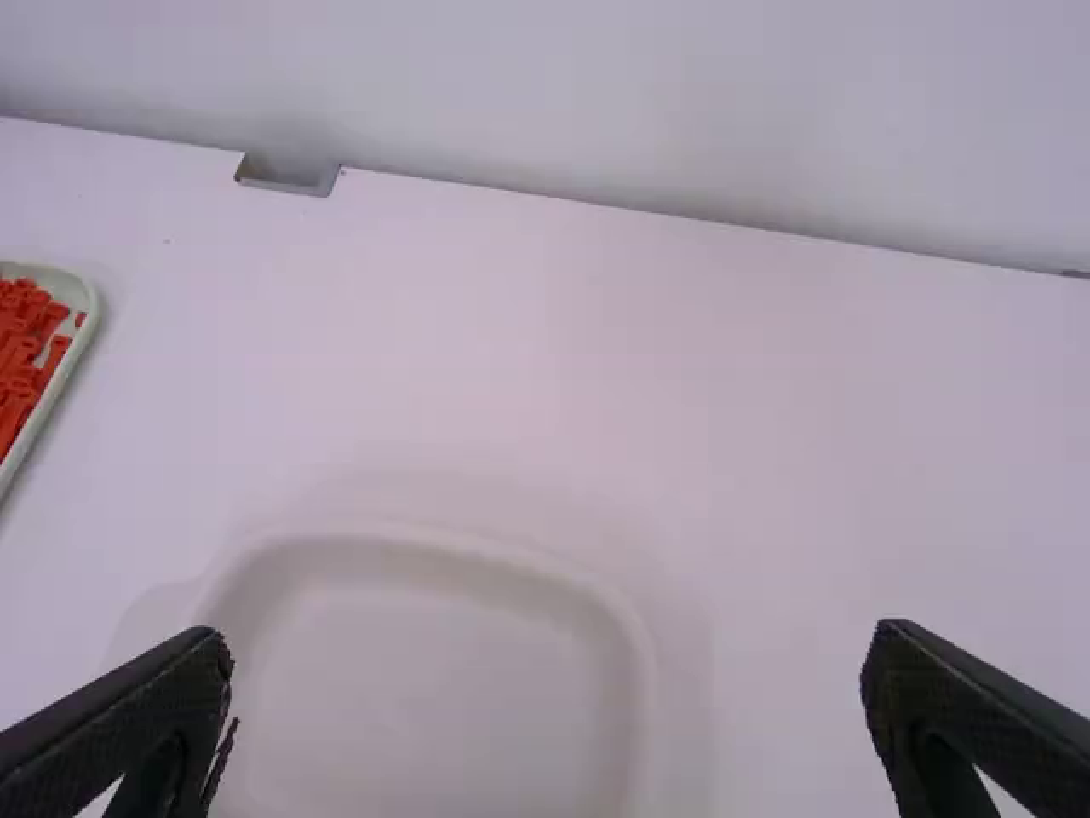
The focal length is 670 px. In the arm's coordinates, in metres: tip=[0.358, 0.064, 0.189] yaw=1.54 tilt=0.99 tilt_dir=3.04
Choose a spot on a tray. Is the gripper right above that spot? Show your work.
Tray: at (74, 333)
Spot straight below the gripper: (503, 760)
Offset right in the picture ≈ -0.243 m
Offset up in the picture ≈ 0.209 m
Picture right, in the arm's axes = (cos(yaw), sin(yaw)) = (cos(1.54), sin(1.54)) = (0.031, 1.000)
Picture up, in the arm's axes = (-sin(yaw), cos(yaw)) = (-1.000, 0.031)
Move = offset right × picture right + offset up × picture up = -0.243 × (0.031, 1.000) + 0.209 × (-1.000, 0.031) = (-0.217, -0.237) m
Target = tip + move = (0.358, 0.064) + (-0.217, -0.237) = (0.141, -0.173) m
Length of the move = √((-0.217)² + (-0.237)²) = 0.321 m
Lined up (within 0.02 m)? 0.321 ≥ 0.02, so no
